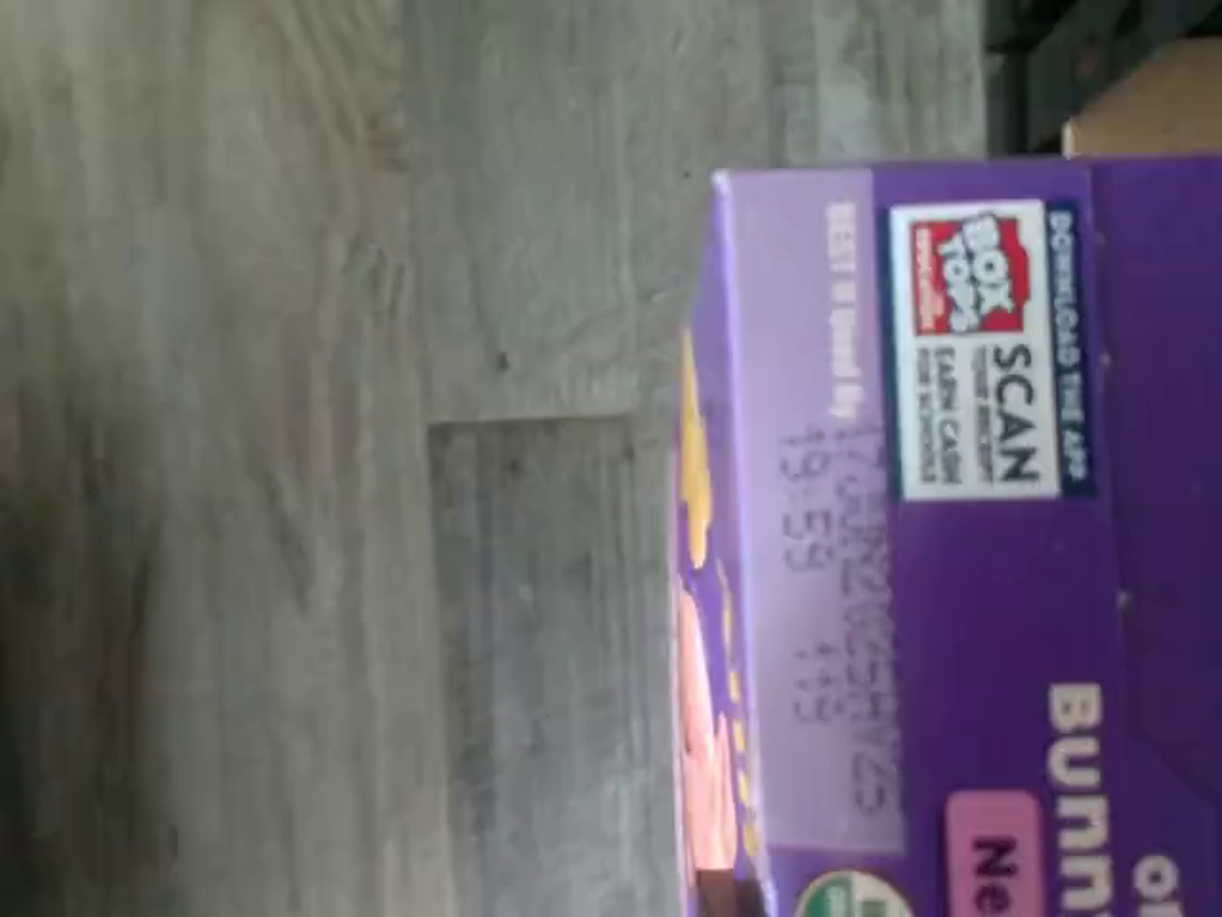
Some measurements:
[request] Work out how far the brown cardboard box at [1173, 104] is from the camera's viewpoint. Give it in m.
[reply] The depth is 0.377 m.
